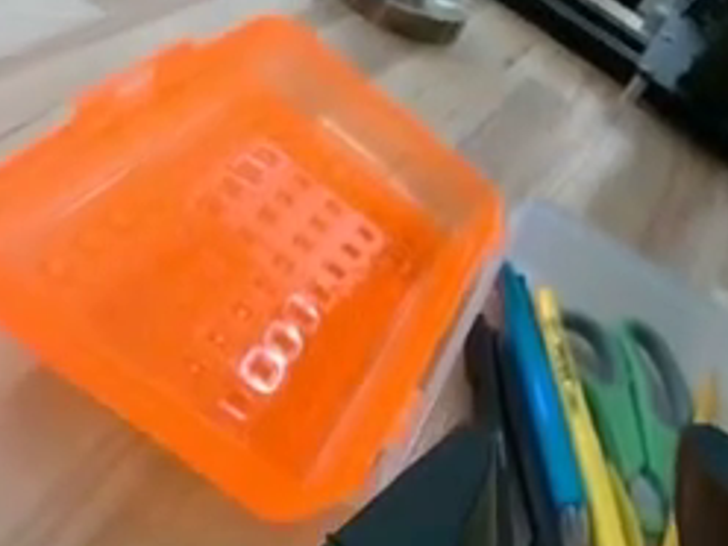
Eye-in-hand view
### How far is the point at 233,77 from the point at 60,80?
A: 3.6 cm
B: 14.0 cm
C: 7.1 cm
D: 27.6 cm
C

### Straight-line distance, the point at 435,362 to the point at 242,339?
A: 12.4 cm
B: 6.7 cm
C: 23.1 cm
B

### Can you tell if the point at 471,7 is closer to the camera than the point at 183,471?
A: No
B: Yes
A

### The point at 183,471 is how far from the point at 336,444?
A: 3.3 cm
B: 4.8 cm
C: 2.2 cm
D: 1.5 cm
B

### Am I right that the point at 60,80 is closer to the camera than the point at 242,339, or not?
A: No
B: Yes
A

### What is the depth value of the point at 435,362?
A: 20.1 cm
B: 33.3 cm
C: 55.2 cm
B

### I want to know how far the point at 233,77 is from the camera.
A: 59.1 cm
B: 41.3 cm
B

